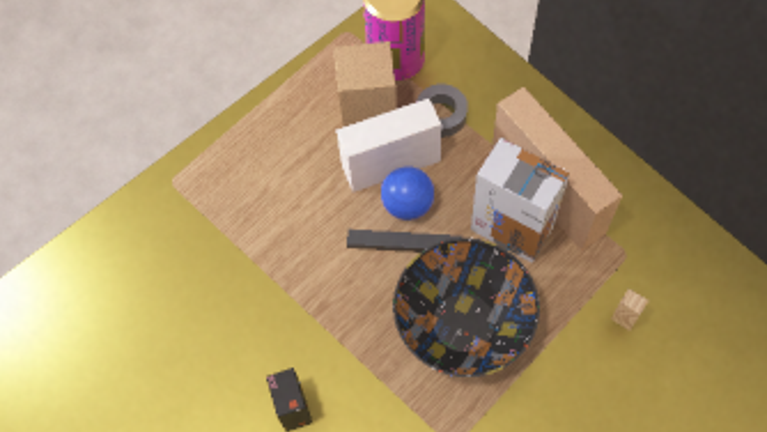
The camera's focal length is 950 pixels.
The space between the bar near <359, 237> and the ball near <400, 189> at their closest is 1.3 centimetres.
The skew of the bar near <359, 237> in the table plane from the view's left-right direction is 5 degrees.
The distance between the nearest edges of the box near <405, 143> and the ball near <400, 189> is 0.8 centimetres.
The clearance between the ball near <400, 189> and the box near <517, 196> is 4.5 centimetres.
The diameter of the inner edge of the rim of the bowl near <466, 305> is 13.7 centimetres.
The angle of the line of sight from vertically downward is 25 degrees.
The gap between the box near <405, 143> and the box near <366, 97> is 2.3 centimetres.
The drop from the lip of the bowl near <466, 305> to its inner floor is 5.1 centimetres.
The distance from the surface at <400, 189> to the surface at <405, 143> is 4.9 centimetres.
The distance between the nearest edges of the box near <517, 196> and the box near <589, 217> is 0.8 centimetres.
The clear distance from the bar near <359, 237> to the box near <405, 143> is 4.8 centimetres.
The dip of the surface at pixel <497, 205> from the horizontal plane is 90 degrees.
